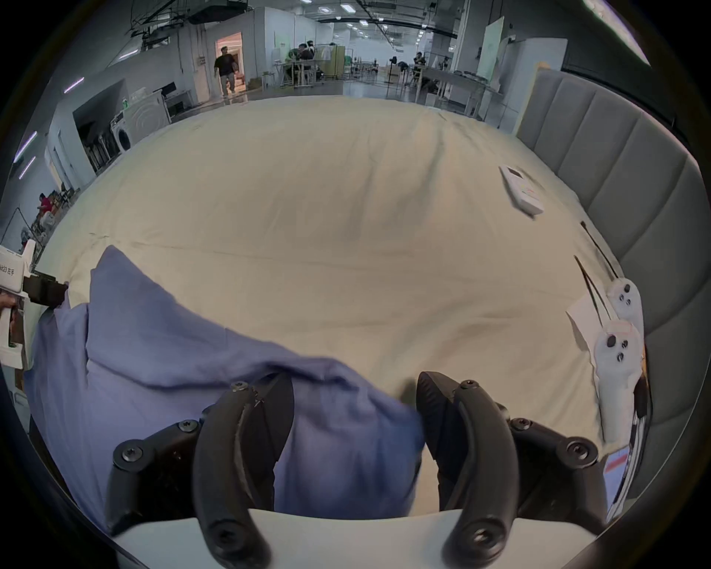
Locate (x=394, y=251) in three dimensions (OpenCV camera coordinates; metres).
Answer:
(0.029, -0.024, 0.153)

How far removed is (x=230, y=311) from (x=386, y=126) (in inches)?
15.35

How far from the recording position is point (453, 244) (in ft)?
0.530

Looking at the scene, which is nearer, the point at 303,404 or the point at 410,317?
the point at 303,404

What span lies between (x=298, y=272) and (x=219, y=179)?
186mm

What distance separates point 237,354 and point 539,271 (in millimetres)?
260

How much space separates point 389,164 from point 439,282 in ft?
0.552

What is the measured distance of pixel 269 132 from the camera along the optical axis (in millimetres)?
287

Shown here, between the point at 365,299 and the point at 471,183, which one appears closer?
the point at 365,299

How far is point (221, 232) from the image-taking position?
15.5cm

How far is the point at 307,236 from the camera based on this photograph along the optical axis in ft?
0.511

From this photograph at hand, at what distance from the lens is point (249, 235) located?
0.154 meters

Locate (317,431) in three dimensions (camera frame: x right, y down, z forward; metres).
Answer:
(-0.020, 0.078, 0.093)

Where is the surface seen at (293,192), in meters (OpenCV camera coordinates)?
(-0.060, -0.090, 0.186)

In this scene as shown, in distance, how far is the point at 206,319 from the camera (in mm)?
114

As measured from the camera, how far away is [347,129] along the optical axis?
0.291 meters

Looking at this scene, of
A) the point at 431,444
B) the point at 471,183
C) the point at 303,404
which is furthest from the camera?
the point at 471,183

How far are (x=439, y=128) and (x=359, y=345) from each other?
473mm

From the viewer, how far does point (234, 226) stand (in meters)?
0.159

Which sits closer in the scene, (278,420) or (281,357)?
(278,420)

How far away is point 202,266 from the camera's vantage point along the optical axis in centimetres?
13.6

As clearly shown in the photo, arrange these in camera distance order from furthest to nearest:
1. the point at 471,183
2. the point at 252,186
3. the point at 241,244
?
1. the point at 471,183
2. the point at 252,186
3. the point at 241,244

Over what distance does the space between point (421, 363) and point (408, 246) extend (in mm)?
87
